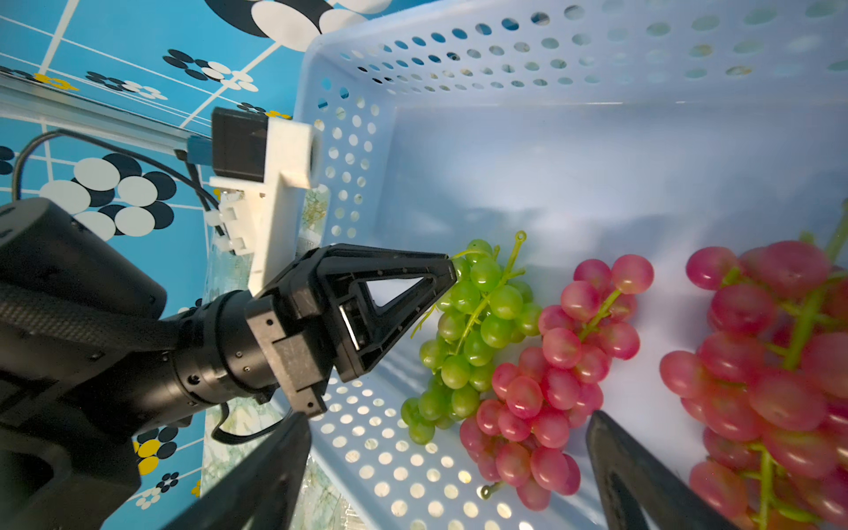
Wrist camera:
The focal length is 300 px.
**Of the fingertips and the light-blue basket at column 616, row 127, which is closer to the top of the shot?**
The light-blue basket at column 616, row 127 is nearer the top of the shot than the fingertips.

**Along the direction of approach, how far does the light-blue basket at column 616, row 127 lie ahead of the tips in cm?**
11.6 cm in the pointing direction.

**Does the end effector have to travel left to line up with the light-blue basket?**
No.

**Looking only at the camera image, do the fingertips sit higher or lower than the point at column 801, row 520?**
The fingertips are higher in the camera image.

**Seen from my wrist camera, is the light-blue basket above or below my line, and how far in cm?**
Around 7.5 cm up, I think.

